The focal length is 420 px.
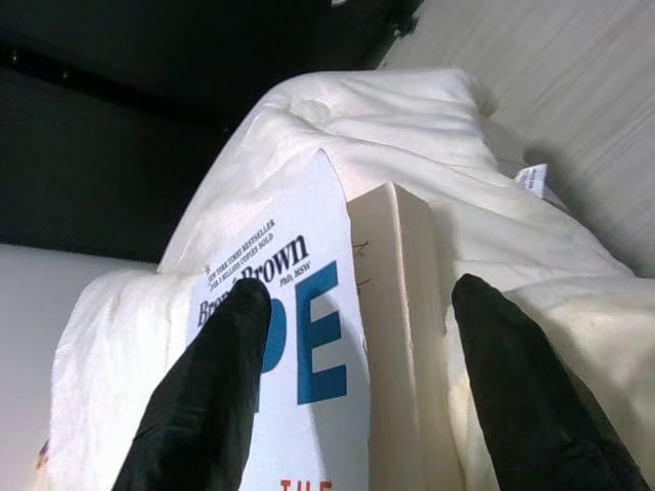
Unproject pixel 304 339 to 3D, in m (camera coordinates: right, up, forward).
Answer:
(-0.008, -0.028, 0.126)

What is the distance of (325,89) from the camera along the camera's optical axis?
33.8cm

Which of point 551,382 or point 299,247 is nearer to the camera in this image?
point 551,382

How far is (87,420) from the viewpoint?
35.7cm

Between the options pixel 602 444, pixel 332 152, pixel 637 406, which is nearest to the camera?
pixel 602 444

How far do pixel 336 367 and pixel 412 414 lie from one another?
25mm

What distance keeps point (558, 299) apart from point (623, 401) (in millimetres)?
31

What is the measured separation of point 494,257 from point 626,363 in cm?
6.7

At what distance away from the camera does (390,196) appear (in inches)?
5.78

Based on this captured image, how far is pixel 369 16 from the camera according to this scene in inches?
34.64

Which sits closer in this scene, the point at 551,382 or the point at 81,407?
the point at 551,382

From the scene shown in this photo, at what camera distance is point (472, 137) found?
22.8 cm

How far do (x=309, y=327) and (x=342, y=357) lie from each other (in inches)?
0.74

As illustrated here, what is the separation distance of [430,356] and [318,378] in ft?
0.112

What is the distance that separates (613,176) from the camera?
1.799 ft

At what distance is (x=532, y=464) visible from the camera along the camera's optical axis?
2.66 inches

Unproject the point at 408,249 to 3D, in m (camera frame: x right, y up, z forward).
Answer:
(0.026, -0.001, 0.138)

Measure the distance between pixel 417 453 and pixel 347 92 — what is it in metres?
0.276

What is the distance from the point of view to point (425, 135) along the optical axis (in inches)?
9.27

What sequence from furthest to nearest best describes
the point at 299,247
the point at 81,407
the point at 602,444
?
1. the point at 81,407
2. the point at 299,247
3. the point at 602,444

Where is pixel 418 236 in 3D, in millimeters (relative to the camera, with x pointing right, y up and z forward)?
(31, 3, 145)

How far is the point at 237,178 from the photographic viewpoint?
33.9cm

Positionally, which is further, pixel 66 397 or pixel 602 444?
pixel 66 397
